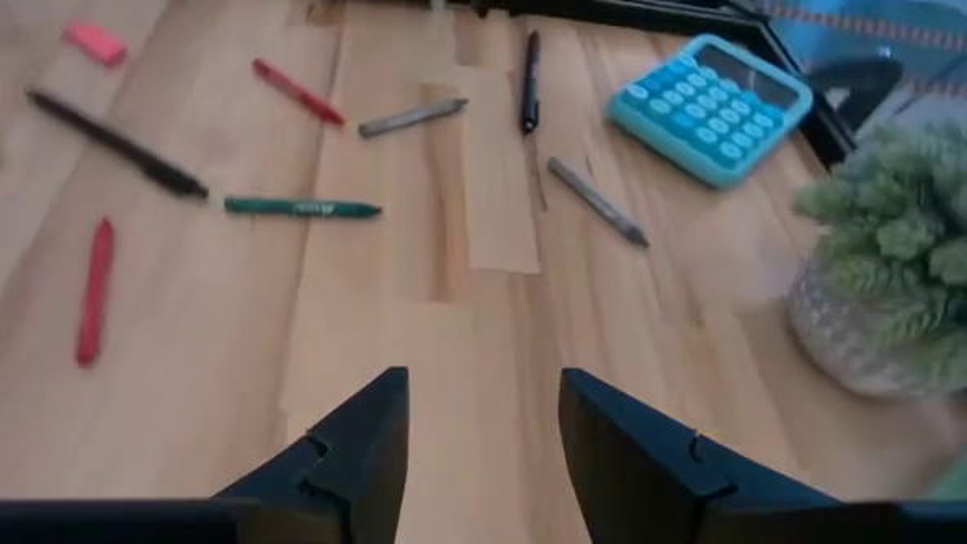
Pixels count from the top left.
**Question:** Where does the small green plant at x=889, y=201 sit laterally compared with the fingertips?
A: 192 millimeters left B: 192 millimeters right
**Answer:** B: 192 millimeters right

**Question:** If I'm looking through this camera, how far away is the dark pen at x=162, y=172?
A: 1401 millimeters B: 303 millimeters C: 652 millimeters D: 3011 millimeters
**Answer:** B: 303 millimeters

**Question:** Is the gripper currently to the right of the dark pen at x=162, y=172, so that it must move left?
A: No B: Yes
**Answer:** B: Yes

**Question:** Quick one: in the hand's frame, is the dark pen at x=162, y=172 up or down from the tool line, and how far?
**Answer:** 16 millimeters up

